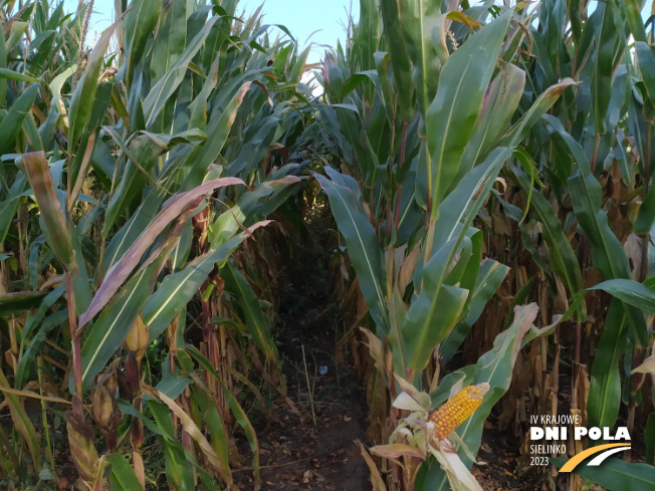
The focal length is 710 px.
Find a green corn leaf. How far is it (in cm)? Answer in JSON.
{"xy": [460, 104], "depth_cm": 147.6}
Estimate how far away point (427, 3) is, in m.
1.572
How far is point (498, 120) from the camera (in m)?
1.555
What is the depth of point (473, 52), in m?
1.473
